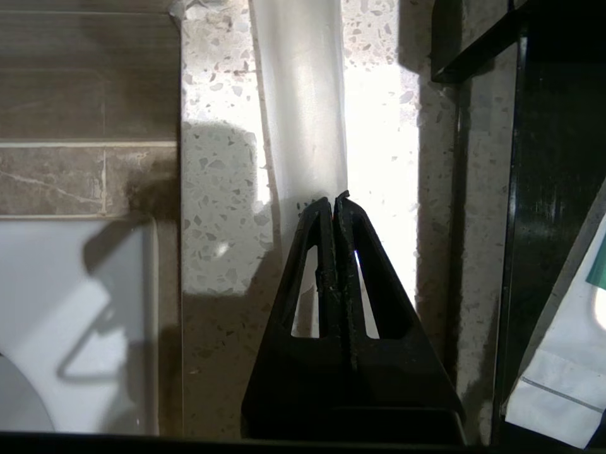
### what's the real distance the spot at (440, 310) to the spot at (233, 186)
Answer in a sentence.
They're about 9.8cm apart.

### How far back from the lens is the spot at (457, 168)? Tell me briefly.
Roughly 16.6cm.

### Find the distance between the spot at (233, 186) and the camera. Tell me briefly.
About 16.4cm from the camera.

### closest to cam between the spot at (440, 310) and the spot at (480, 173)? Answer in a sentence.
The spot at (480, 173) is closer.

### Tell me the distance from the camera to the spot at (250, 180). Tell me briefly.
Close to 16.4cm.

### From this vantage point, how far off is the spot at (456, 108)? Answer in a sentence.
The spot at (456, 108) sits about 17.1cm away.

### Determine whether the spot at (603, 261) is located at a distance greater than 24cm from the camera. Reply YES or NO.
NO

